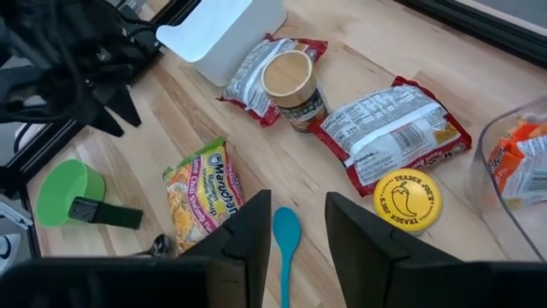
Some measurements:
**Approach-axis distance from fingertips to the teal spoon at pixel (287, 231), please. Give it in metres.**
0.194

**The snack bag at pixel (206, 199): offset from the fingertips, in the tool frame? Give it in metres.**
left by 0.099; down by 0.124; forward by 0.221

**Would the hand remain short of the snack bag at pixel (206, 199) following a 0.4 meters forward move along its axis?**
no

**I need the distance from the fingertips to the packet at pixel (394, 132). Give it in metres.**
0.221

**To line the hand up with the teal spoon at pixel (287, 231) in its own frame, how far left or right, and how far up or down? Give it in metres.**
right by 0.006; down by 0.153

